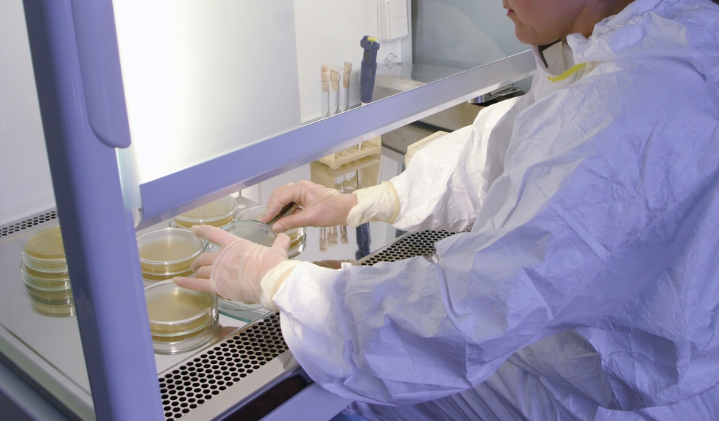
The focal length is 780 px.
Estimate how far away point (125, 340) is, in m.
0.669
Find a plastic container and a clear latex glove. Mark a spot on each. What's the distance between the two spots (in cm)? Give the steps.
Plastic container: pixel (180, 317), depth ≈ 81.3 cm
Clear latex glove: pixel (234, 265), depth ≈ 84.6 cm
Offset across the image ≈ 7.3 cm
Depth offset = 84.6 − 81.3 = 3.3 cm
Distance = √(offset across the image² + depth offset²) = √(7.3² + 3.3²) = 8.0 cm
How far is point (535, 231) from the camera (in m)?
0.734
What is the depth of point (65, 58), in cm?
57.9
